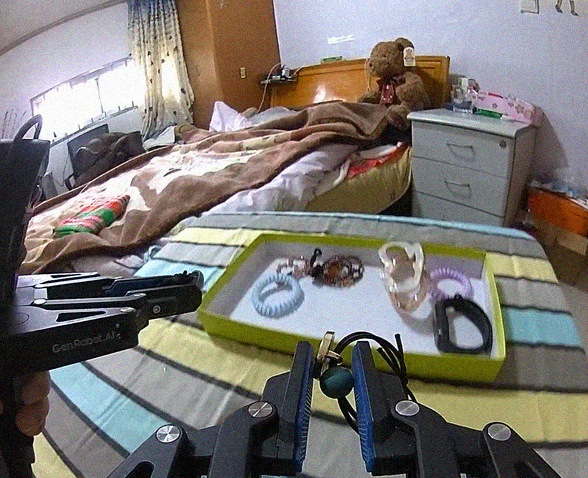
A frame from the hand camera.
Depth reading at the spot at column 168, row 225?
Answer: 68.9 centimetres
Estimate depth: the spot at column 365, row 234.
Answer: 41.3 centimetres
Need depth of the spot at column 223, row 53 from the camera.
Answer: 192.2 centimetres
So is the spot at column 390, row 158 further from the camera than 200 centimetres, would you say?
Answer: no
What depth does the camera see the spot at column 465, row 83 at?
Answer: 108.5 centimetres
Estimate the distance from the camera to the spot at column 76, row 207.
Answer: 111.4 centimetres
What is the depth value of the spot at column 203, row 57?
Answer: 205.0 centimetres
